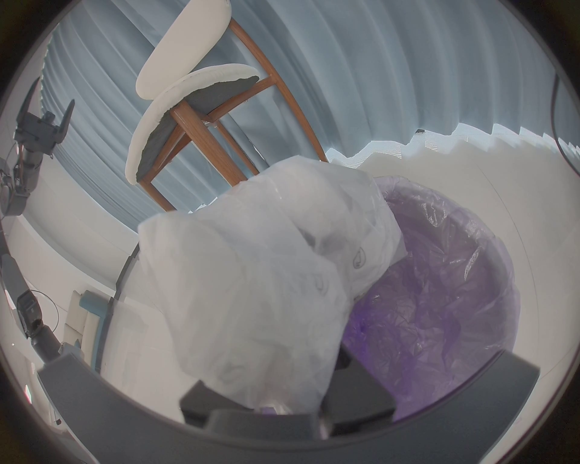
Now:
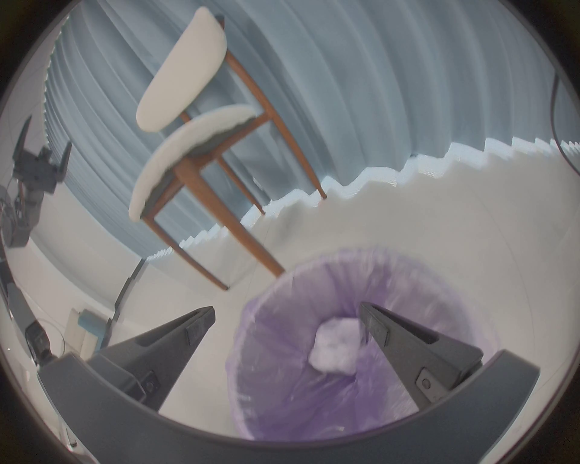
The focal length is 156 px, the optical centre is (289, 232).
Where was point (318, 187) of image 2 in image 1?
[322, 156]
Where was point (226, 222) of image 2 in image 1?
[224, 171]
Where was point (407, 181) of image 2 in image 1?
[414, 155]
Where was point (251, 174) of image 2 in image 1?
[252, 142]
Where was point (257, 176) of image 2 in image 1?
[258, 145]
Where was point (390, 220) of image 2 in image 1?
hidden
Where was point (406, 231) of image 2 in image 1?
hidden
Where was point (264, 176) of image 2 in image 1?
[265, 145]
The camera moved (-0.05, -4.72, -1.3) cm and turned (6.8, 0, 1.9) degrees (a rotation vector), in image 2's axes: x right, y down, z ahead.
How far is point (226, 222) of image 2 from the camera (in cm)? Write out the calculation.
In image 1: (224, 171)
Lens distortion: too large to triangulate
Depth by eye ≈ 23.8 cm
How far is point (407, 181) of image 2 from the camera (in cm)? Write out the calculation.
In image 1: (414, 155)
Lens distortion: too large to triangulate
Depth by eye ≈ 46.3 cm
